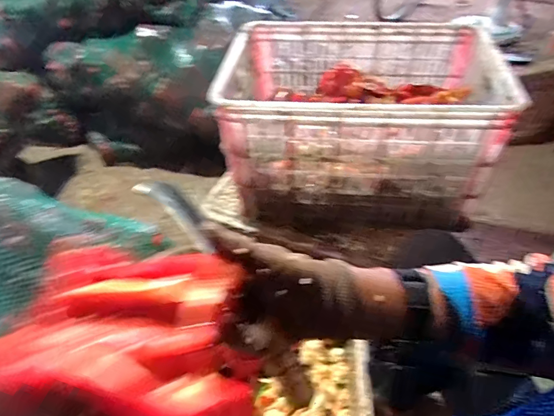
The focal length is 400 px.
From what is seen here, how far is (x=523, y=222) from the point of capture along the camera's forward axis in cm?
143.2

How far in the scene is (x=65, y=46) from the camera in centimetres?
124.8

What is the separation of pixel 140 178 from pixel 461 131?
3.468ft

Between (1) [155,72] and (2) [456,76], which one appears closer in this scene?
(2) [456,76]

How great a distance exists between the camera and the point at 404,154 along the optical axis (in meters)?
0.701

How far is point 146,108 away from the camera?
128.2 cm

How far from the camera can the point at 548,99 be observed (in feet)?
4.855

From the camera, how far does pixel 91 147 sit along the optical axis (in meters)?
1.523

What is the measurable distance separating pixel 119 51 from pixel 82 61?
11.0 cm

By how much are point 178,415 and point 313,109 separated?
0.527m

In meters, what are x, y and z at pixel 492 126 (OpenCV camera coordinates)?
(0.352, -0.133, 0.638)

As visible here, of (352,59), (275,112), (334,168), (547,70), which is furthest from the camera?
(547,70)

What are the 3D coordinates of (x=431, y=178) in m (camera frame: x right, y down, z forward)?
(0.290, -0.054, 0.732)

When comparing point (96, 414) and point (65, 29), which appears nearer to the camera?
point (96, 414)

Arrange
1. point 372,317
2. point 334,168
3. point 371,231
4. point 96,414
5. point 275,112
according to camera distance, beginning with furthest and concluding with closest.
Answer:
point 371,231 → point 334,168 → point 275,112 → point 372,317 → point 96,414

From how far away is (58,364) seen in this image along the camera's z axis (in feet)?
0.697

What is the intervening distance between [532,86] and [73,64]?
5.208ft

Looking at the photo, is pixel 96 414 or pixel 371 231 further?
pixel 371 231

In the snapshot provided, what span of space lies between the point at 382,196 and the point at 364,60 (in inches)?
14.30

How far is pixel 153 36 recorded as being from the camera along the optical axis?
1.172 meters

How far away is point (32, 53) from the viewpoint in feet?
4.853

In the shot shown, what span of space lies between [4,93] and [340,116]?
3.201ft

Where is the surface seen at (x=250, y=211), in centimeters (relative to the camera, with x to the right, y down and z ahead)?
(-5.5, 0.7, 83.3)
